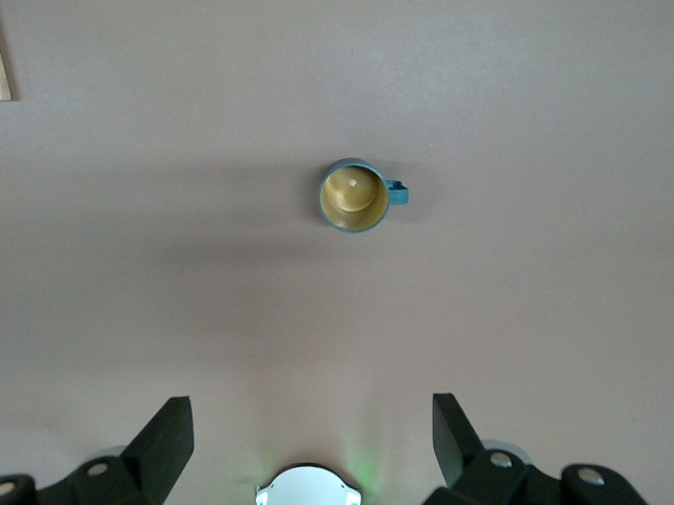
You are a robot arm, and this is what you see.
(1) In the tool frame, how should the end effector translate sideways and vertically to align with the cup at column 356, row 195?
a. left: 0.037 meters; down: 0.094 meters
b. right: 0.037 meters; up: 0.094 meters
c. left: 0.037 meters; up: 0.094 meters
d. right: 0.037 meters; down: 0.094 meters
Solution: b. right: 0.037 meters; up: 0.094 meters
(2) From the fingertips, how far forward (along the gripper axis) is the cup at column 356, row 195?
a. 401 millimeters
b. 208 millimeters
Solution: a. 401 millimeters
